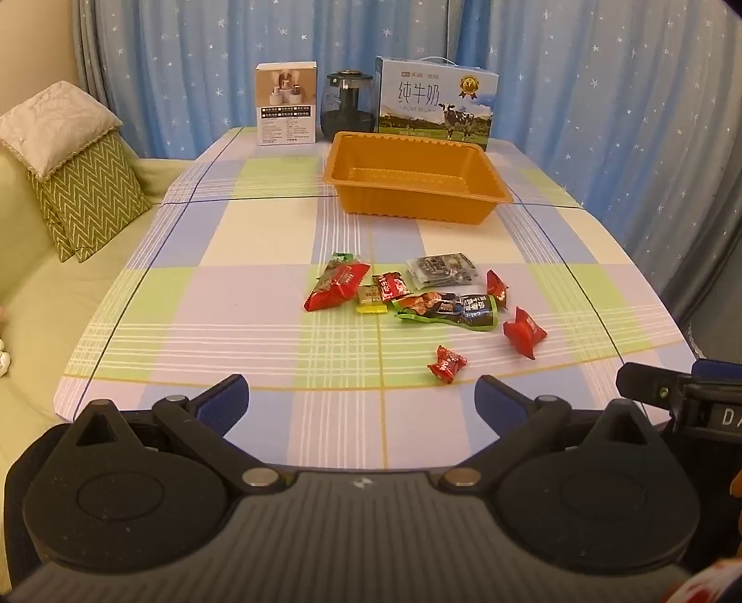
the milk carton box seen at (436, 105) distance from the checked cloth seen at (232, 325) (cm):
64.9
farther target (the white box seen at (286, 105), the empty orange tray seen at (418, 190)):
white box
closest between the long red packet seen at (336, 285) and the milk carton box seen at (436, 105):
long red packet
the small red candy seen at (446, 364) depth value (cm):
29.9
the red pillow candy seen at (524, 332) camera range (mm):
312
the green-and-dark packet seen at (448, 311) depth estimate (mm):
350
